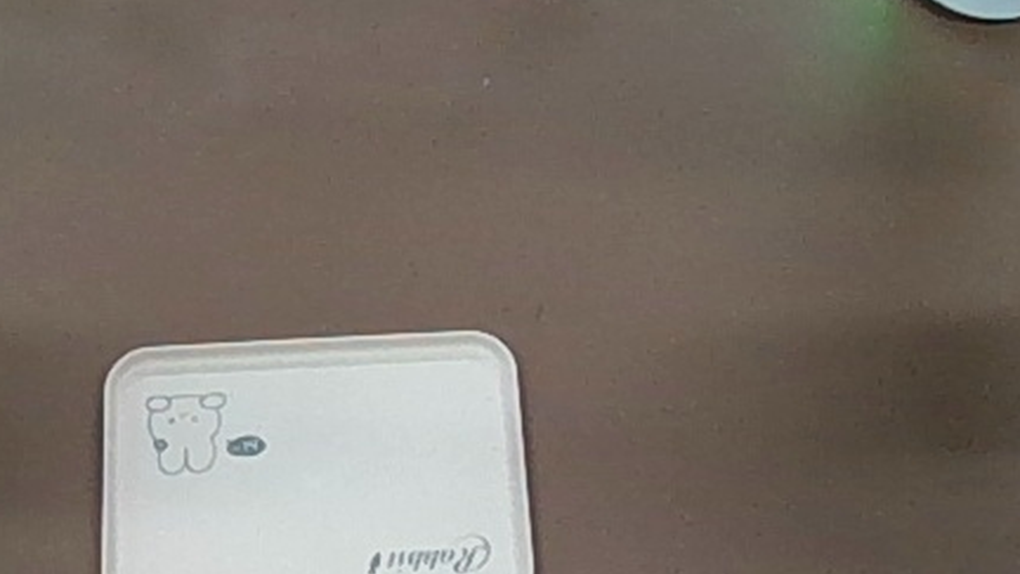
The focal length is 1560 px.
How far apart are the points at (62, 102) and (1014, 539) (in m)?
0.801
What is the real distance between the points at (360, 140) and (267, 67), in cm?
10.0
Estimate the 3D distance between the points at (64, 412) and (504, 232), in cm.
36.4
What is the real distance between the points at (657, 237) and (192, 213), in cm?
36.3
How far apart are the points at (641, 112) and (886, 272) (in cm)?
23.1
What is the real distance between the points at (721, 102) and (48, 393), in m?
0.580
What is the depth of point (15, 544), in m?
1.125
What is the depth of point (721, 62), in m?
1.259
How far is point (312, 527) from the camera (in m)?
1.120
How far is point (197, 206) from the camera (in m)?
1.222
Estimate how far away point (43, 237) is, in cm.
121.5
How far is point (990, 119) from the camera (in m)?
1.231
